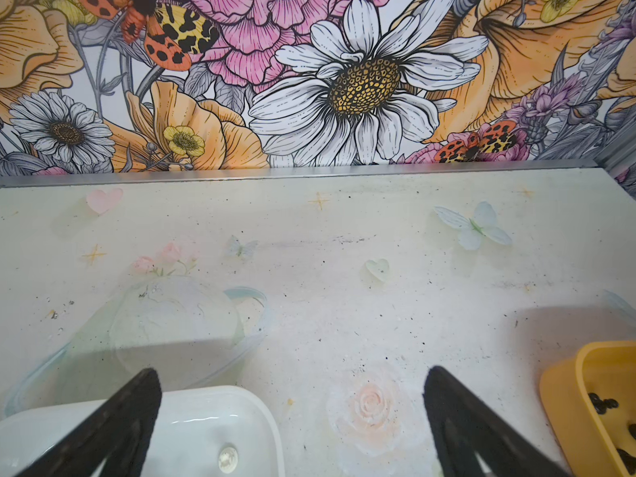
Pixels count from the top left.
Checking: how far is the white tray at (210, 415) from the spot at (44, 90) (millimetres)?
436 mm.

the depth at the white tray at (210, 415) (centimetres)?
26.4 cm.

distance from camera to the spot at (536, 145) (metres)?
0.577 m.

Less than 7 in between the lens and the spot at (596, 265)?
Nope.

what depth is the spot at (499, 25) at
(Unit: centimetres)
37.3 cm.

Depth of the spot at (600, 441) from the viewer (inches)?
10.5 in.

